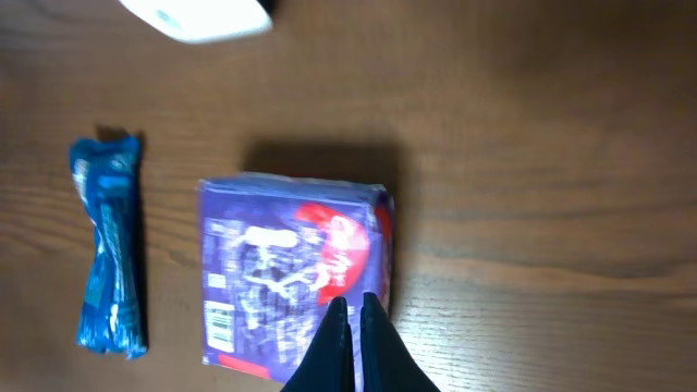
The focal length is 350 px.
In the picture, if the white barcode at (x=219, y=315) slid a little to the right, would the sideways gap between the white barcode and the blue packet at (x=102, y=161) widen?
Yes
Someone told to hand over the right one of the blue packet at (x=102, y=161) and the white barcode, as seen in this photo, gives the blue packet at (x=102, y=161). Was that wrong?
Yes
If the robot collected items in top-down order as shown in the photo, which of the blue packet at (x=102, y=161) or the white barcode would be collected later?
The white barcode
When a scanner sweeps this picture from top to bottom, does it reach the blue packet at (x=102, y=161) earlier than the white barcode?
Yes
